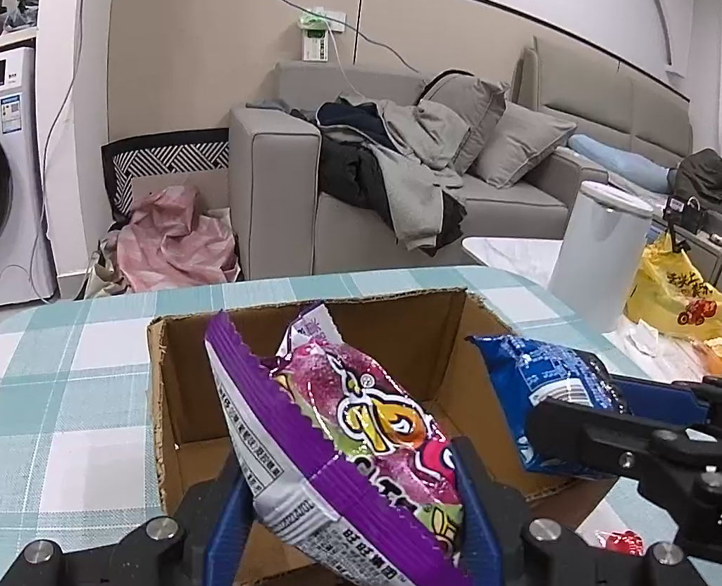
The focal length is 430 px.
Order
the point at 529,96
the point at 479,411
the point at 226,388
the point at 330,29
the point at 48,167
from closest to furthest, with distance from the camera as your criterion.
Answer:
the point at 226,388
the point at 479,411
the point at 48,167
the point at 330,29
the point at 529,96

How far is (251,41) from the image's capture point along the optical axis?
193.0 centimetres

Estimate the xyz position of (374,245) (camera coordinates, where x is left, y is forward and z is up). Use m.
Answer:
(-0.049, 1.595, 0.177)

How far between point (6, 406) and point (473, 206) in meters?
1.705

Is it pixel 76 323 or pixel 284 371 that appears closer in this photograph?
pixel 284 371

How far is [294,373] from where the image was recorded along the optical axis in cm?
11.8

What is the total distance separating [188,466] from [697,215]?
5.717 ft

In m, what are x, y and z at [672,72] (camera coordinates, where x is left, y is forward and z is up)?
(-2.961, 2.951, 2.211)

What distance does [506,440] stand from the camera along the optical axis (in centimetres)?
31.0

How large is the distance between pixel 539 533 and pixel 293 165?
53.73 inches

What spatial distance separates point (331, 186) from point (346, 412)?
1371 mm

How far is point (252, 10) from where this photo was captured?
72.40 inches

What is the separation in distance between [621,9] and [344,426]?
13.085ft

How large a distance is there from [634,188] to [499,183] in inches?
33.69

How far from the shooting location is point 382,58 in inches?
86.31

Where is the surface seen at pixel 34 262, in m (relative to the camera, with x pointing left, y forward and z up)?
(1.326, 1.403, 0.162)

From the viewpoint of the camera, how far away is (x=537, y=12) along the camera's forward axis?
231.0 centimetres

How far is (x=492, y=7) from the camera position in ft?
7.258

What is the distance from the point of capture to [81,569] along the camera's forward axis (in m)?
0.059

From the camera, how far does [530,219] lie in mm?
1860

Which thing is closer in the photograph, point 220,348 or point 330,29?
point 220,348

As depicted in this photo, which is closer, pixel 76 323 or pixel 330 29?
pixel 76 323

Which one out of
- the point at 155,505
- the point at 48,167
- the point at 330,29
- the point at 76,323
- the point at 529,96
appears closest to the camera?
the point at 155,505
